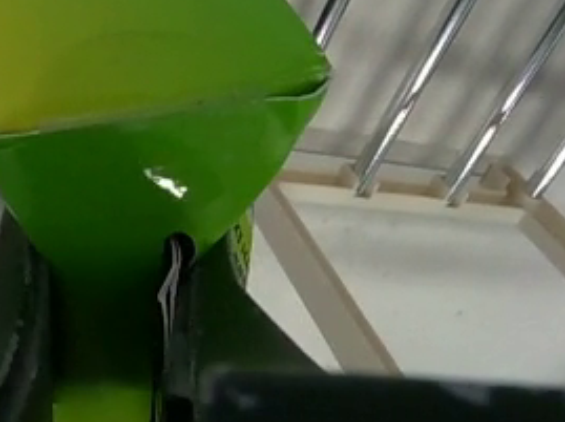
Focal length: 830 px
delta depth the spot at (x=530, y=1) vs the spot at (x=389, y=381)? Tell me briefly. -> Around 0.363 m deeper.
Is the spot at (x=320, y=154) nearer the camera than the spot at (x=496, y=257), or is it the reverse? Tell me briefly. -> It's the spot at (x=320, y=154).
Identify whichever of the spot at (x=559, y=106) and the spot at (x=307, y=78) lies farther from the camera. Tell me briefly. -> The more distant is the spot at (x=559, y=106).
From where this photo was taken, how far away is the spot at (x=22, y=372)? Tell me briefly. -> The camera is 0.090 m from the spot at (x=22, y=372).
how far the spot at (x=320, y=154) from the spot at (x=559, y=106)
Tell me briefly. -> ~0.143 m
